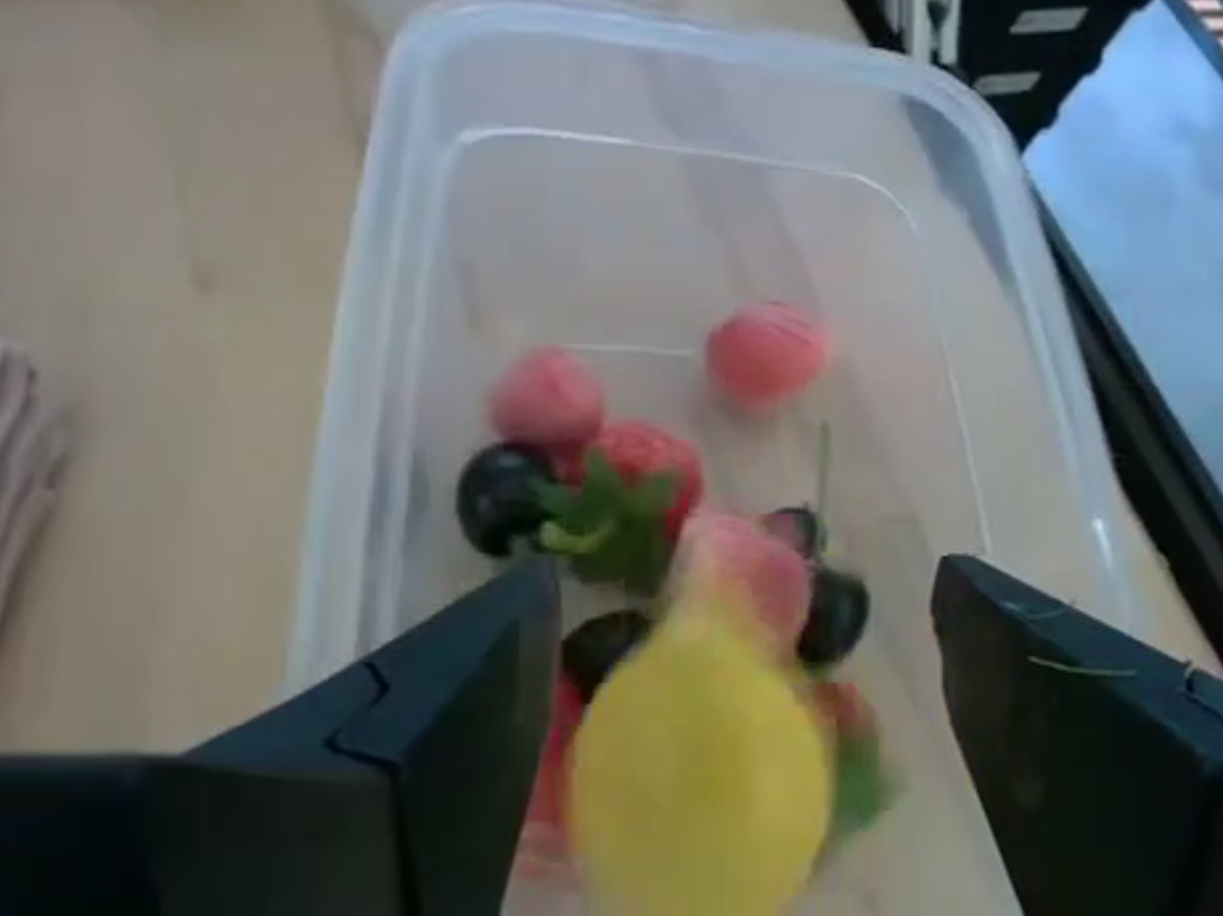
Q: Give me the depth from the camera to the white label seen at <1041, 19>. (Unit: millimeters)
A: About 463 millimeters.
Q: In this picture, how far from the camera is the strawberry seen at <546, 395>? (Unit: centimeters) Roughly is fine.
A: About 20 centimeters.
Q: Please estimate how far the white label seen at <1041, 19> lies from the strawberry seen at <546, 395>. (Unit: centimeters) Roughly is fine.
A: About 42 centimeters.
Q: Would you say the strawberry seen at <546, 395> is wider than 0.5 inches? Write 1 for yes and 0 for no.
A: 1
